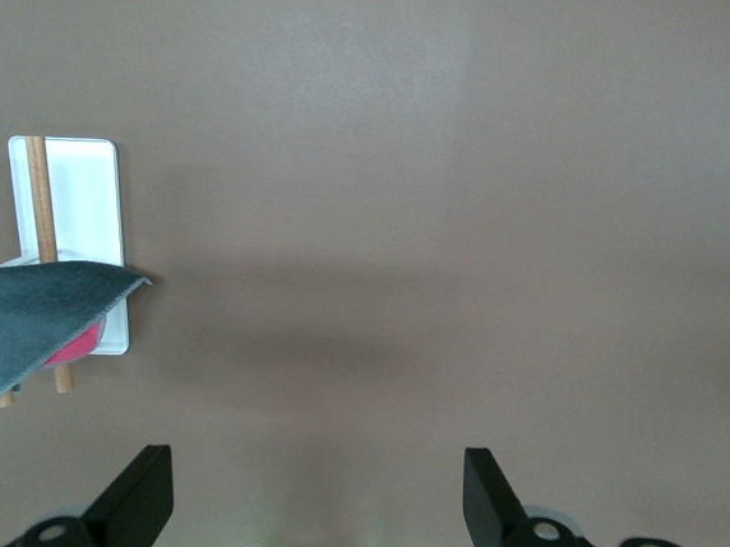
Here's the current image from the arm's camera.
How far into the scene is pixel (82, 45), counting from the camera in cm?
~48cm
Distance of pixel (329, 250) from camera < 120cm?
yes
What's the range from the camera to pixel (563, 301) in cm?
~59cm
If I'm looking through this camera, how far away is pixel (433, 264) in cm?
~57cm
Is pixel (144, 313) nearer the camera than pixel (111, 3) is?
no
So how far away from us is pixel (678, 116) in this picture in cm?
~54cm
